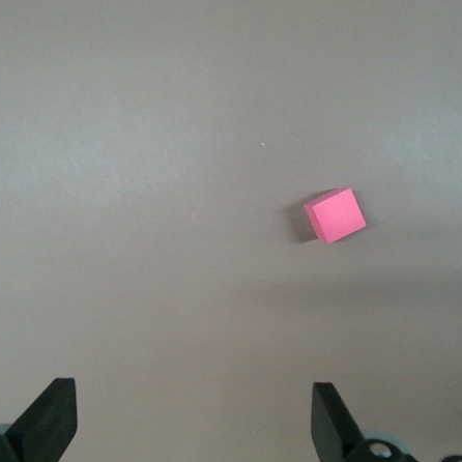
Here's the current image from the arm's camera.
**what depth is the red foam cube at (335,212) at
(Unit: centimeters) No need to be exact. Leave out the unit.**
56

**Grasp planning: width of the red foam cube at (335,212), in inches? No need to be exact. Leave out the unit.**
3

